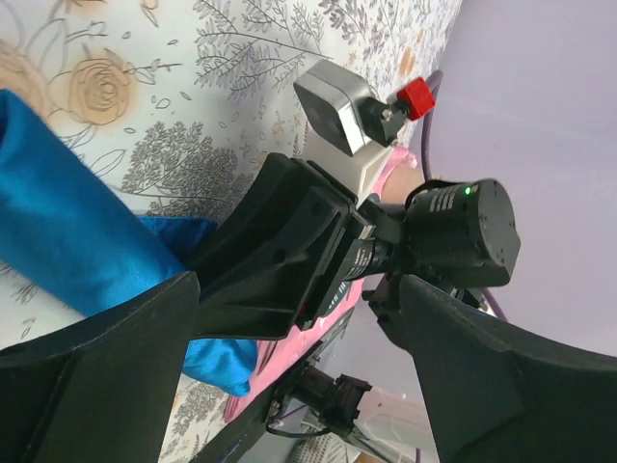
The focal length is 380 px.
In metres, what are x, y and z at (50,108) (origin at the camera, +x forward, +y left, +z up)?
(0.137, 0.092, 0.047)

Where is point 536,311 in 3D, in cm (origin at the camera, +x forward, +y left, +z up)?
(74.0, -46.6, -15.0)

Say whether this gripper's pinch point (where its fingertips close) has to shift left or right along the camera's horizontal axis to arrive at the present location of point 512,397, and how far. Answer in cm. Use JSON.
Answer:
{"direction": "right", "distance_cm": 4.1}

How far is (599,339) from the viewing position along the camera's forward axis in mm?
702

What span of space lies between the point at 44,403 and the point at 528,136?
828 millimetres

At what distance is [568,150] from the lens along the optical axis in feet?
2.24

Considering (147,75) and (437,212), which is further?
(437,212)

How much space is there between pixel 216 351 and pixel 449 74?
730 millimetres

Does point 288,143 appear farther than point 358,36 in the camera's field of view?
No

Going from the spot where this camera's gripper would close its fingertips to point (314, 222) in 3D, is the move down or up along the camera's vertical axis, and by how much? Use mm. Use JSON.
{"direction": "up", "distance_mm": 25}

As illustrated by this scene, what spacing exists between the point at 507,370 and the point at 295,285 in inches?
6.30

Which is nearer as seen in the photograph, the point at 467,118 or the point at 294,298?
the point at 294,298

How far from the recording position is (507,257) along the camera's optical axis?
241 mm

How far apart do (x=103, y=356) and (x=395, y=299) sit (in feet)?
0.81

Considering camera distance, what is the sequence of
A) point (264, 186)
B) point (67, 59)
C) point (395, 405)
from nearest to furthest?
point (67, 59) < point (264, 186) < point (395, 405)

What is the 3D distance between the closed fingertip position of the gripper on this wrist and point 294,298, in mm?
81

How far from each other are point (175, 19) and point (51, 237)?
4.29 inches

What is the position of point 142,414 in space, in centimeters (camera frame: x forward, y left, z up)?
(9.8, 4.2, -4.7)

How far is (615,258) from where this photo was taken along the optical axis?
2.213 feet

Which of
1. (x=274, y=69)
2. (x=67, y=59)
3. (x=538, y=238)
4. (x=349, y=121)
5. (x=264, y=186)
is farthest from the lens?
(x=538, y=238)

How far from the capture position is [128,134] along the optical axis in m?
0.17

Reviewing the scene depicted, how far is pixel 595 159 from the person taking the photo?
66.8 cm

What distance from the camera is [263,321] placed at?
236 mm

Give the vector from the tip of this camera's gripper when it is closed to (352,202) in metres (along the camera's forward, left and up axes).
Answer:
(0.062, -0.030, 0.036)

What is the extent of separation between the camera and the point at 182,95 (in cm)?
19.0

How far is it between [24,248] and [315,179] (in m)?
0.14

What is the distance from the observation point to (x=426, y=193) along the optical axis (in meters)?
0.27
